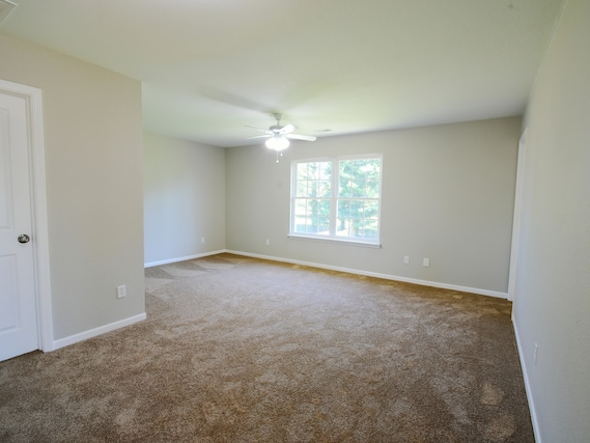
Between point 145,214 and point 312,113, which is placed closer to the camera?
point 312,113

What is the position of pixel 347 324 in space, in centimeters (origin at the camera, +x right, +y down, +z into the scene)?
(57, 111, 322)

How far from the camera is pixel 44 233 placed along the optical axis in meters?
2.48

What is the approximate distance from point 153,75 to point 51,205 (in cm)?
148

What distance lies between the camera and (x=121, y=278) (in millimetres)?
3025

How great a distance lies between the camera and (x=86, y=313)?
2782 millimetres

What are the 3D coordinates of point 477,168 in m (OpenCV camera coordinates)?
(2.55, -0.74, 4.14)

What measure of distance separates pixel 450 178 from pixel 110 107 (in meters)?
4.33

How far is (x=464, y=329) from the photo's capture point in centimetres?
308

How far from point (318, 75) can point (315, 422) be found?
2.74 meters

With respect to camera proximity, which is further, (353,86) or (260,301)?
(260,301)

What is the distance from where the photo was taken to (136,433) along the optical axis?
170 centimetres

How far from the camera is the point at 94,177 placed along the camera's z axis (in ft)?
9.03

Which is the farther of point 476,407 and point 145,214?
point 145,214

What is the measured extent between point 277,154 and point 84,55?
388cm

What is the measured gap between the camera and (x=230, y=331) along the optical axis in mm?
3004

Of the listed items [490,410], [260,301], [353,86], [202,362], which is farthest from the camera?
[260,301]

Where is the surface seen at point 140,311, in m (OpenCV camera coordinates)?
(-1.66, 0.97, 3.21)

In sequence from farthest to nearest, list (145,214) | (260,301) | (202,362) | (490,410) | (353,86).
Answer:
(145,214), (260,301), (353,86), (202,362), (490,410)

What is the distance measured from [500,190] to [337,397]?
3.57 m

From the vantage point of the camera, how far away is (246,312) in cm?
348

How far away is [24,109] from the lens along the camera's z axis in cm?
237

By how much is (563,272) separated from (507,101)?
8.86 ft
